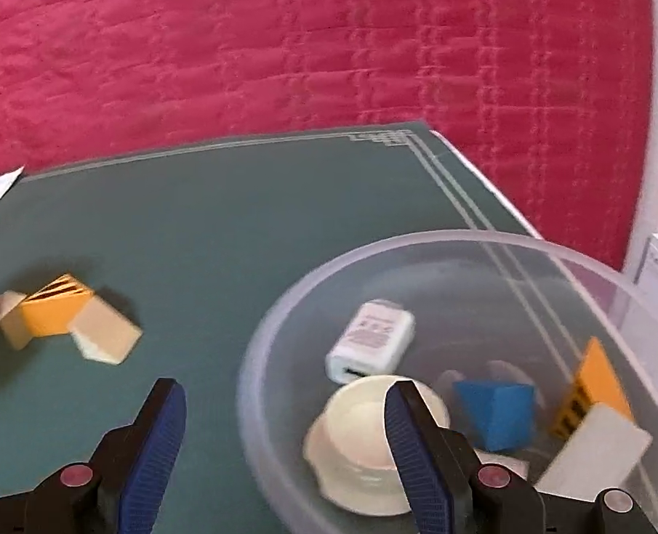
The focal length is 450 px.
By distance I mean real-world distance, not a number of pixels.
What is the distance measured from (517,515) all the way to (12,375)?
0.28 m

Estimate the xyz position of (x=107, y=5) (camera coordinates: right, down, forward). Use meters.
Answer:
(-0.303, -0.376, 0.502)

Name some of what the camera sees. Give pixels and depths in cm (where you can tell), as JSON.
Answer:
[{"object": "clear plastic bowl", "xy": [281, 303]}, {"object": "cream round lid", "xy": [358, 455], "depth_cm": 15.5}, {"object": "white charger-like box", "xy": [372, 339], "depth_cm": 21.1}, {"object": "orange striped block", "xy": [590, 390], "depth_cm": 15.5}, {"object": "blue wedge", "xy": [496, 412], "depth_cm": 16.6}]

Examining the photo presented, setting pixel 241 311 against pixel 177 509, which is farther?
pixel 241 311

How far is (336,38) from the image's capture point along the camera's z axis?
0.57 meters

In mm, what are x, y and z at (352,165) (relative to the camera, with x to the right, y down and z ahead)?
(26, -108, 469)

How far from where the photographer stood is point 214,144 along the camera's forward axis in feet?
1.89

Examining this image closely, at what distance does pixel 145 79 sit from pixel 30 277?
0.37m

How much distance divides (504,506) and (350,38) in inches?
24.51

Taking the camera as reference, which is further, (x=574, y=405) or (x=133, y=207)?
(x=133, y=207)

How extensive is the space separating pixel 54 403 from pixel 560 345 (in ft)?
0.92

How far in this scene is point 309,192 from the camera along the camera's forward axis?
0.42 metres

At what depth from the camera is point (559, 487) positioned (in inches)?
5.35

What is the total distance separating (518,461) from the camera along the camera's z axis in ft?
0.52

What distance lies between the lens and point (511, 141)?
0.66 m

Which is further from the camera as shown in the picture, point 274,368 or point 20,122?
point 20,122

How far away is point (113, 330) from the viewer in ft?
0.78

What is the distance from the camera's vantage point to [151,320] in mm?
268
